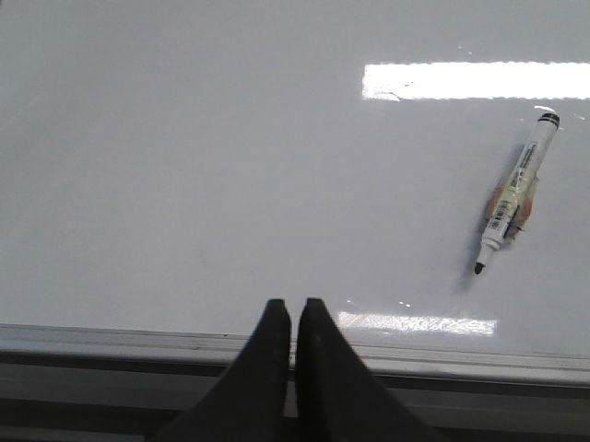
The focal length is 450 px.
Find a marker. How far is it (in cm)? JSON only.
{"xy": [511, 204], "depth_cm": 33.4}
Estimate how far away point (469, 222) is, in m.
0.349
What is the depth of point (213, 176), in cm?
36.4
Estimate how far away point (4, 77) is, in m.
0.399
